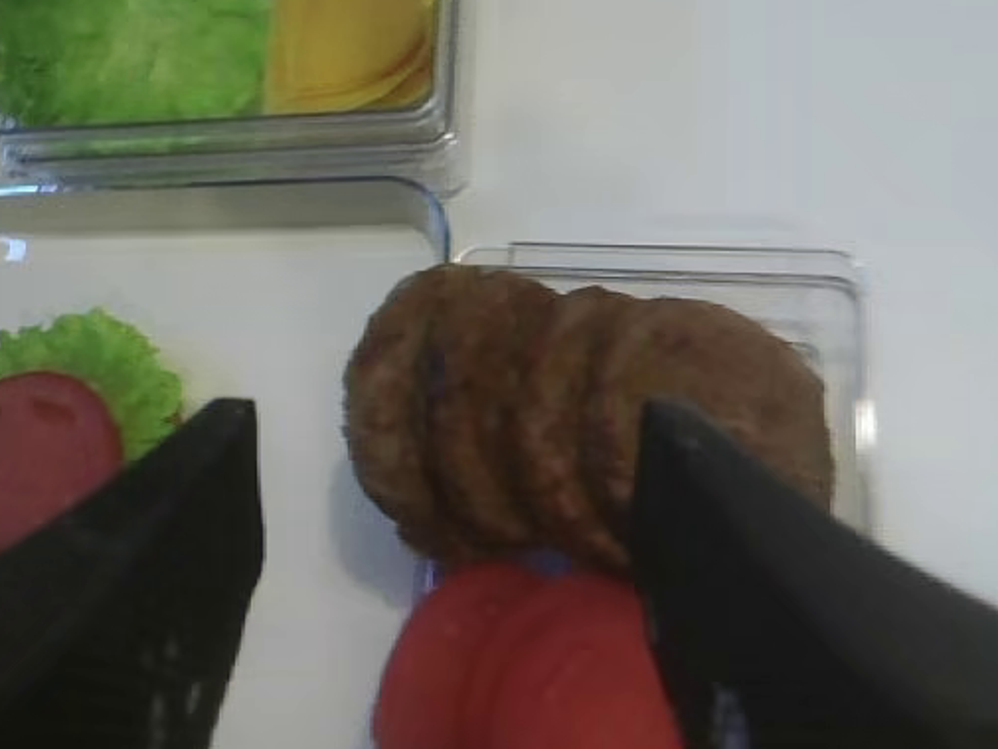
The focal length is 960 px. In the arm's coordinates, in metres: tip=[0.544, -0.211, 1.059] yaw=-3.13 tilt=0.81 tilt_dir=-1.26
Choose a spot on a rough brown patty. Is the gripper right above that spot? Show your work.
Rough brown patty: at (556, 390)
Where the gripper would land: (644, 594)
Error right in the picture: about -0.015 m
Error up in the picture: about 0.057 m
Picture right, in the arm's axes = (cos(yaw), sin(yaw)) = (cos(-3.13), sin(-3.13)) = (-1.000, -0.012)
Picture up, in the arm's axes = (-sin(yaw), cos(yaw)) = (0.012, -1.000)
Move = error right * picture right + error up * picture up = -0.015 * (-1.000, -0.012) + 0.057 * (0.012, -1.000) = (0.016, -0.057) m
New position = tip + move = (0.544, -0.211) + (0.016, -0.057) = (0.560, -0.268) m
Distance to move = sqrt(0.016^2 + (-0.057)^2) = 0.059 m
Lined up (within 0.02 m)? 0.059 >= 0.02, so no
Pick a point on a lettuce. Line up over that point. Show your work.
Lettuce: at (103, 26)
Where the gripper would land: (644, 594)
Error right in the picture: about -0.206 m
Error up in the picture: about 0.234 m
Picture right, in the arm's axes = (cos(yaw), sin(yaw)) = (cos(-3.13), sin(-3.13)) = (-1.000, -0.012)
Picture up, in the arm's axes = (-sin(yaw), cos(yaw)) = (0.012, -1.000)
Move = error right * picture right + error up * picture up = -0.206 * (-1.000, -0.012) + 0.234 * (0.012, -1.000) = (0.209, -0.232) m
New position = tip + move = (0.544, -0.211) + (0.209, -0.232) = (0.753, -0.443) m
Distance to move = sqrt(0.209^2 + (-0.232)^2) = 0.312 m
Lined up before the move (within 0.02 m)? 0.312 >= 0.02, so no
